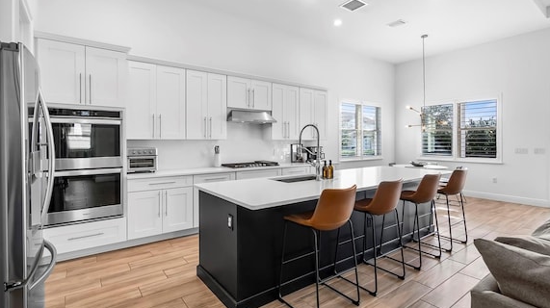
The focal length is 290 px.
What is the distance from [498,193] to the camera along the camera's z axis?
630 cm

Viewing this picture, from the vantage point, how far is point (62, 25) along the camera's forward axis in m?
3.57

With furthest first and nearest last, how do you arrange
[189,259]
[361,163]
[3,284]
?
[361,163], [189,259], [3,284]

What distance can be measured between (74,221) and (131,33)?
8.59ft

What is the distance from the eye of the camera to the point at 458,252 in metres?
3.44

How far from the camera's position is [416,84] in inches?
301

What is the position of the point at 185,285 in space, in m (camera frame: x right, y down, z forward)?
(-0.81, 1.19, 2.66)

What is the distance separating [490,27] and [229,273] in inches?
252

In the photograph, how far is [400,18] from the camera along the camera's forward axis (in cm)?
508

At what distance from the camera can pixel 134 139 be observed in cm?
379

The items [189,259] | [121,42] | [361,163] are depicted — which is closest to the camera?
[189,259]

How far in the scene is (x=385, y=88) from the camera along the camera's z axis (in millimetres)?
7900

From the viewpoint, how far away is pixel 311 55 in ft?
20.6

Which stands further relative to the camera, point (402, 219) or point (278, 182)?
point (402, 219)

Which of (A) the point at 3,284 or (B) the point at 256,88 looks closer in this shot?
(A) the point at 3,284

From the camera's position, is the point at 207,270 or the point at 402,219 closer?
the point at 207,270

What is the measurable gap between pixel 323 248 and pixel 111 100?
290cm

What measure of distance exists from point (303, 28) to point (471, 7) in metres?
2.76

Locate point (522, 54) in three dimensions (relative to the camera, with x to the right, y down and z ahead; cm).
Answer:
(500, -202, 588)

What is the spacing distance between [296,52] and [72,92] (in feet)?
13.5

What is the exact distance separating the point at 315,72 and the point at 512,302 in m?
5.75

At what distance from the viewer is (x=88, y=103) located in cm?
327

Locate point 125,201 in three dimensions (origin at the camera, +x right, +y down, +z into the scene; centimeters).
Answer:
(-178, 57, 349)
